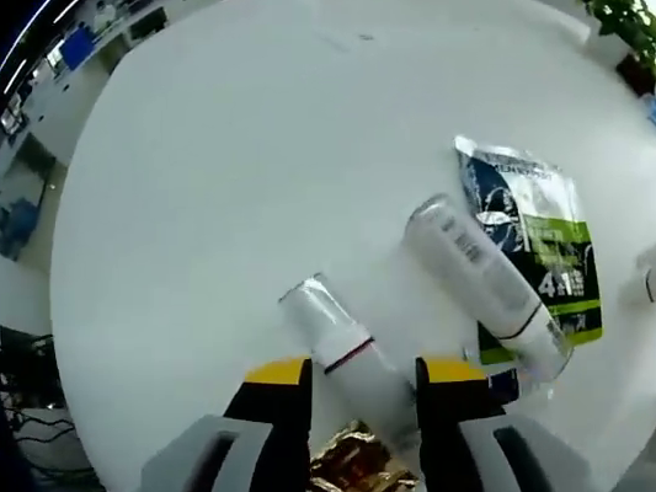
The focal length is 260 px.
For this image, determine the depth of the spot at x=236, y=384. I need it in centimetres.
13.2 centimetres.
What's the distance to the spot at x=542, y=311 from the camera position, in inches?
3.9 inches.
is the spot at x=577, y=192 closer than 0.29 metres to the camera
Yes.
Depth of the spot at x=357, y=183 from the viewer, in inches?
6.6 inches.
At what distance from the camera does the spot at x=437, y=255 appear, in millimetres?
122 millimetres.
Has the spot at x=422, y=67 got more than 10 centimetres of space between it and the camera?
Yes.
